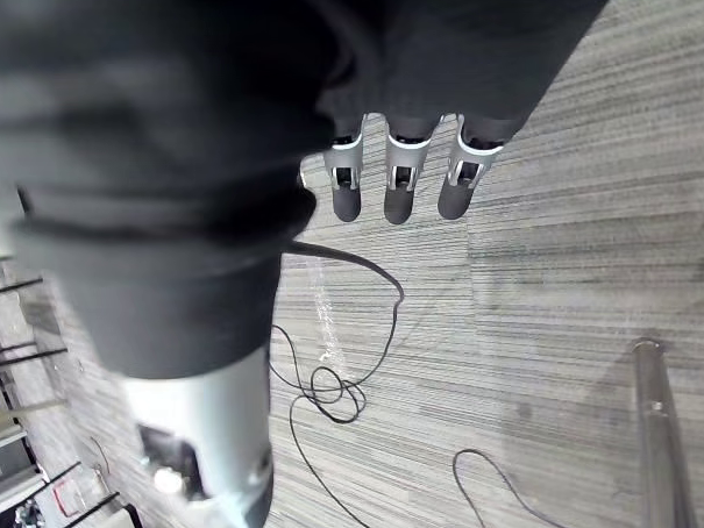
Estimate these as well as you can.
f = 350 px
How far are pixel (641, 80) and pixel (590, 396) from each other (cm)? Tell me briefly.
Approximately 51.6 cm.
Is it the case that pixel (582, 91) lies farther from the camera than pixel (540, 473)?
nope
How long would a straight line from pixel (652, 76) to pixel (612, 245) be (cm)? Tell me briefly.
Best guess: 24.7 cm.
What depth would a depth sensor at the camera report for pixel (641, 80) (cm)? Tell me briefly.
Roughly 52.6 cm.
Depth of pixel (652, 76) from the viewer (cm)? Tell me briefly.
Estimated at 51.9 cm.
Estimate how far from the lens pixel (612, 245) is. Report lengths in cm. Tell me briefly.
58.5 cm, roughly.
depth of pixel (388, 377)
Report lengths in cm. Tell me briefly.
Maybe 89.0 cm.
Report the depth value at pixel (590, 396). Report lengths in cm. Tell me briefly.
Looks like 63.9 cm.
